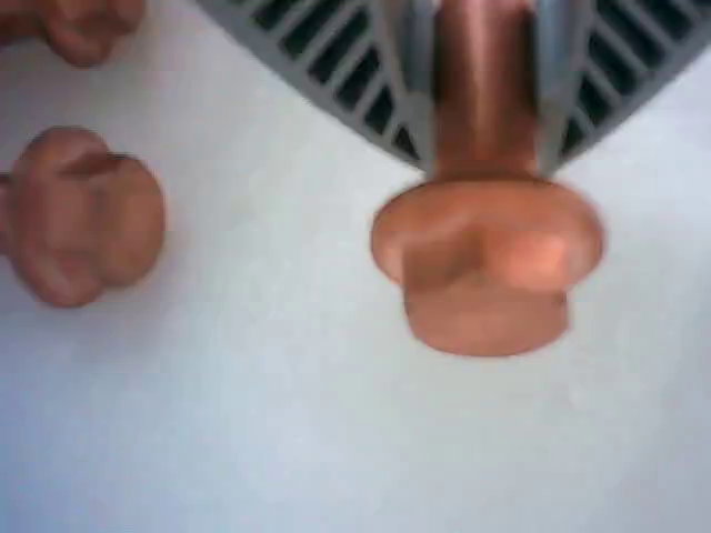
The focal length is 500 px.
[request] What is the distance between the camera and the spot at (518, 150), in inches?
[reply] 3.1
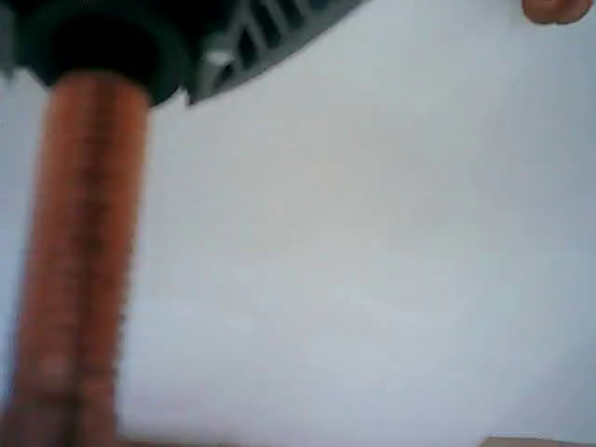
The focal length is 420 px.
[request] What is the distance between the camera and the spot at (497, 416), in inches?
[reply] 7.0
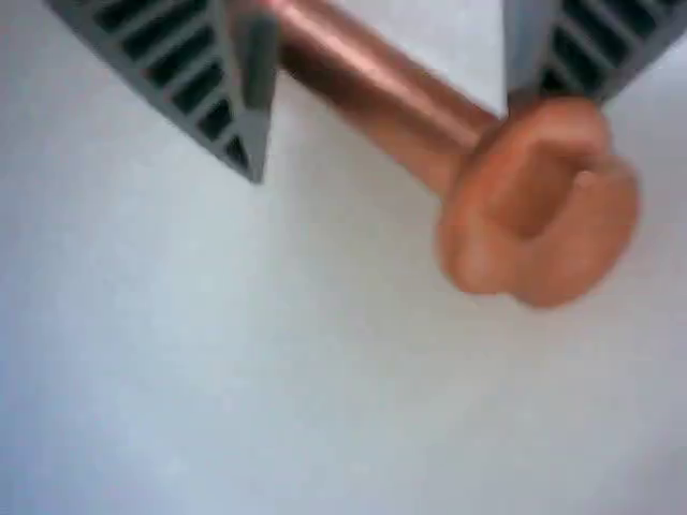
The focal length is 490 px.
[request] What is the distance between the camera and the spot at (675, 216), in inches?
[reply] 5.9
